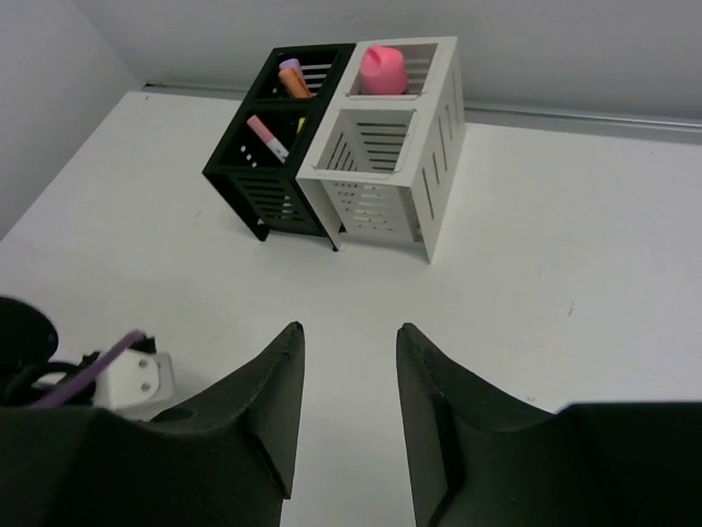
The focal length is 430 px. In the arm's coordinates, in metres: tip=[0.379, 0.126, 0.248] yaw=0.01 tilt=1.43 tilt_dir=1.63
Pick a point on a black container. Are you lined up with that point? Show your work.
Black container: at (259, 187)
Spot straight below the gripper: (443, 454)
Gap right in the image ≈ -0.146 m
Gap up in the image ≈ 0.244 m
Image right, in the arm's axes = (cos(yaw), sin(yaw)) = (cos(0.01), sin(0.01)) = (1.000, 0.010)
Image up, in the arm's axes = (-sin(yaw), cos(yaw)) = (-0.010, 1.000)
Move = gap right × image right + gap up × image up = -0.146 × (1.000, 0.010) + 0.244 × (-0.010, 1.000) = (-0.148, 0.243) m
Goal = tip + move = (0.379, 0.126) + (-0.148, 0.243) = (0.231, 0.369) m
Distance to move = √((-0.148)² + 0.243²) = 0.285 m
Lined up (within 0.02 m)? 0.285 ≥ 0.02, so no
